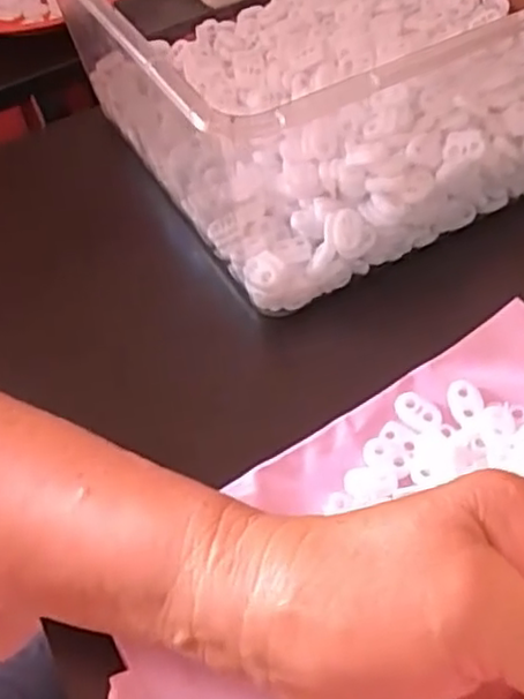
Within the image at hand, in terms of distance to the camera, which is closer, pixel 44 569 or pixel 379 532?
pixel 379 532

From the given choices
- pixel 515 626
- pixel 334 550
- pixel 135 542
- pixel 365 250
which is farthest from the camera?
pixel 365 250

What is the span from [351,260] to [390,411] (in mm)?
84

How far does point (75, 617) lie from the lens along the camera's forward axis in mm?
268

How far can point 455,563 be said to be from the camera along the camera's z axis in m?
0.20

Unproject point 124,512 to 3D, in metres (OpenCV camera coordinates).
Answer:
(-0.045, 0.052, 0.246)

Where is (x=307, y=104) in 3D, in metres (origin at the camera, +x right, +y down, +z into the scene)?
(0.017, -0.093, 0.275)

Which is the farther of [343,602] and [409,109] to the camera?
[409,109]

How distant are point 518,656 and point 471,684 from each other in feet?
0.05

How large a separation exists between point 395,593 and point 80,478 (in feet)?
0.38

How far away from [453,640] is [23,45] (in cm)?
56.9

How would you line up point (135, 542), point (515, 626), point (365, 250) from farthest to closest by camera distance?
point (365, 250)
point (135, 542)
point (515, 626)

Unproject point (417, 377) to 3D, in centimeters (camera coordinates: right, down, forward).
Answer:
(7.5, 1.3, 36.4)

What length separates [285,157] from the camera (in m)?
0.41

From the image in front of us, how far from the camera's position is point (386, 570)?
0.662 ft

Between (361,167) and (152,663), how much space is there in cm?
24.7

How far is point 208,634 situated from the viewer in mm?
229

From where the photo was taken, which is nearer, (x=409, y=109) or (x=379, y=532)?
(x=379, y=532)

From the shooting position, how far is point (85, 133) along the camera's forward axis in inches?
20.22

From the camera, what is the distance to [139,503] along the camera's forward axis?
0.25m

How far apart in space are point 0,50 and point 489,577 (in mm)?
573

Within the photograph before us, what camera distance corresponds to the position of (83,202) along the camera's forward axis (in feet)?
1.70

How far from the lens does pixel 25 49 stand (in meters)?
0.59
